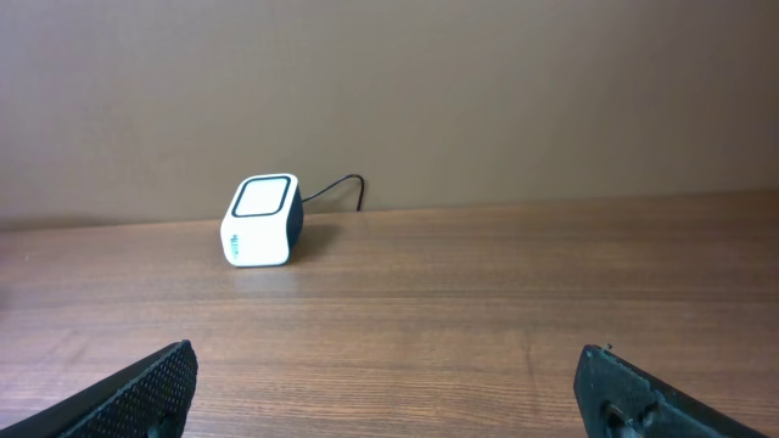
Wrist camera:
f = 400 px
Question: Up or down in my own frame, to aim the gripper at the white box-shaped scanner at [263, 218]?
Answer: down

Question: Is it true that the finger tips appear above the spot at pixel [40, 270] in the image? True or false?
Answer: false

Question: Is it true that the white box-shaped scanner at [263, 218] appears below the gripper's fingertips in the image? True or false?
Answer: false

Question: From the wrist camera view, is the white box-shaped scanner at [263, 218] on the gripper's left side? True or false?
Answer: true

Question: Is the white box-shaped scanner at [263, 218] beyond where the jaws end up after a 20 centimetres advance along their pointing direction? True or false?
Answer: true

